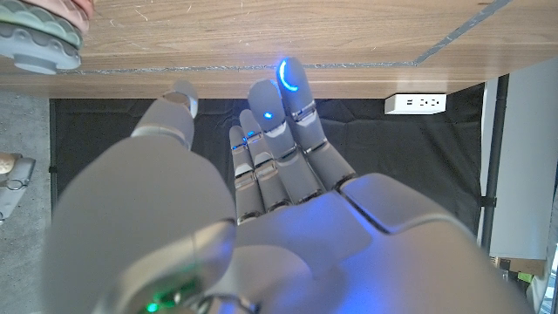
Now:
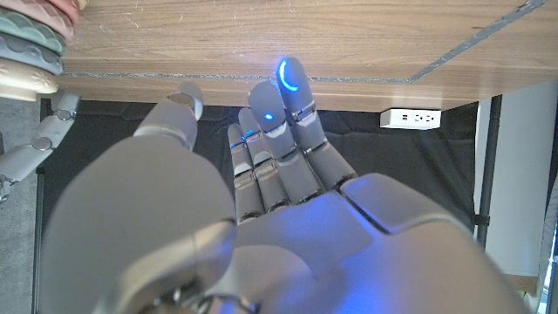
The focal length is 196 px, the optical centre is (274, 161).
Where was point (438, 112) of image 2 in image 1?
[444, 95]
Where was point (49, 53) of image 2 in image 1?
[69, 47]
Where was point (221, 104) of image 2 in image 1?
[226, 97]
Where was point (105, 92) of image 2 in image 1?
[111, 90]
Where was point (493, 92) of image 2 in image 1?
[500, 72]
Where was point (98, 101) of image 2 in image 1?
[105, 99]
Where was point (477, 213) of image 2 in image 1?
[483, 195]
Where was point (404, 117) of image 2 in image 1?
[409, 102]
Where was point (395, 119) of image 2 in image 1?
[400, 104]
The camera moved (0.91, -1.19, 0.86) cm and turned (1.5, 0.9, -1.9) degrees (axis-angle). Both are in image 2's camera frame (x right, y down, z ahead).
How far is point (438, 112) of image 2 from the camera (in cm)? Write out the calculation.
Match in image 1: (444, 95)
Lens distortion: small
With the camera's turn undone = (444, 95) rotated by (-1.5, -0.9, 1.9) degrees = (439, 107)
Parallax in y = 107 - 112 = -5 px, too small to triangulate
Depth by eye ≈ 54.5 cm
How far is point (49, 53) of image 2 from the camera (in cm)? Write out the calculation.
Match in image 1: (69, 47)
Lens distortion: small, but non-square pixels can throw off triangulation
Depth by eye ≈ 17.6 cm
